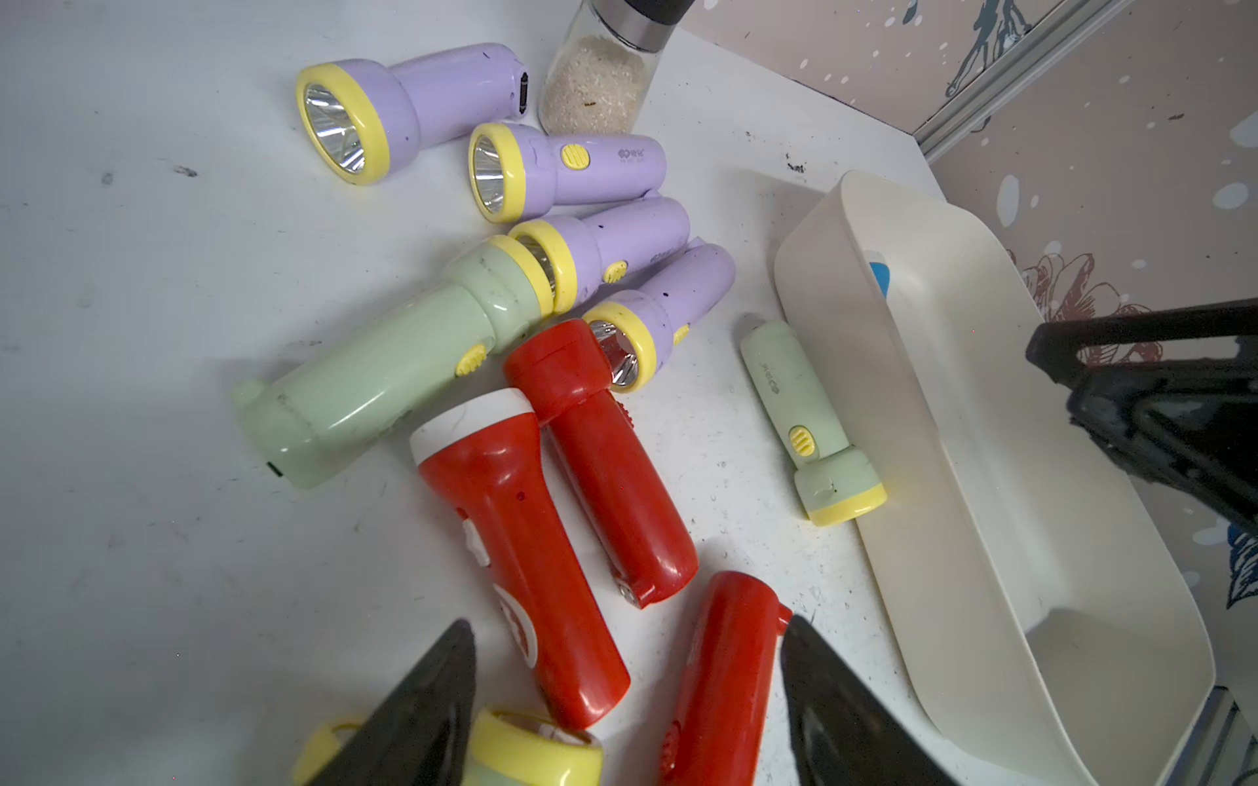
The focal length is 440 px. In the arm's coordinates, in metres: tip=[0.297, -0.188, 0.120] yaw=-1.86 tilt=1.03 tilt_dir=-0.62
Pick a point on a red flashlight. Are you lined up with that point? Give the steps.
Red flashlight: at (478, 446)
Where the gripper would land, going straight down: (523, 632)
Gap right in the picture ≈ -0.027 m
Gap up in the picture ≈ 0.055 m
Picture right, in the arm's axes = (cos(yaw), sin(yaw)) = (cos(-1.86), sin(-1.86)) = (-0.285, -0.958)
Picture up, in the arm's axes = (-sin(yaw), cos(yaw)) = (0.958, -0.285)
Move = gap right × picture right + gap up × picture up = -0.027 × (-0.285, -0.958) + 0.055 × (0.958, -0.285) = (0.060, 0.010) m
Goal = tip + move = (0.297, -0.188) + (0.060, 0.010) = (0.357, -0.178) m
Distance to move = √(0.060² + 0.010²) = 0.061 m
Lined up (within 0.02 m)? 0.061 ≥ 0.02, so no
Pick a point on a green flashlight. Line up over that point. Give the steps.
Green flashlight: at (840, 489)
Where the gripper would land, going straight down: (523, 632)
Gap right in the picture ≈ 0.173 m
Gap up in the picture ≈ 0.066 m
Picture right, in the arm's axes = (cos(yaw), sin(yaw)) = (cos(-1.86), sin(-1.86)) = (-0.285, -0.958)
Picture up, in the arm's axes = (-sin(yaw), cos(yaw)) = (0.958, -0.285)
Move = gap right × picture right + gap up × picture up = 0.173 × (-0.285, -0.958) + 0.066 × (0.958, -0.285) = (0.014, -0.185) m
Goal = tip + move = (0.297, -0.188) + (0.014, -0.185) = (0.311, -0.373) m
Distance to move = √(0.014² + (-0.185)²) = 0.186 m
Already lined up (within 0.02 m)? 0.186 ≥ 0.02, so no
